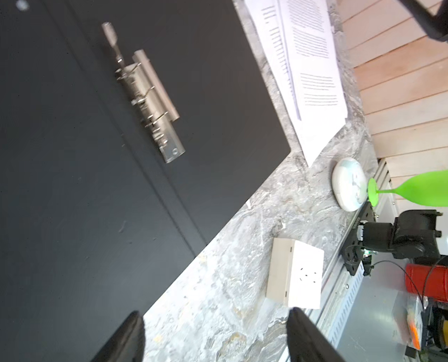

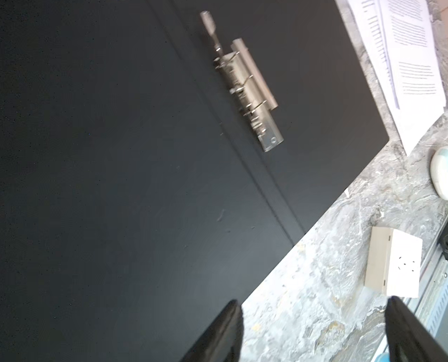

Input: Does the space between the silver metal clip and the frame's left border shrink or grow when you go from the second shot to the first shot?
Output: shrink
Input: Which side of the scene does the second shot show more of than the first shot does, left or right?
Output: left
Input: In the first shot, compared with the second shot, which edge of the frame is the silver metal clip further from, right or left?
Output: right
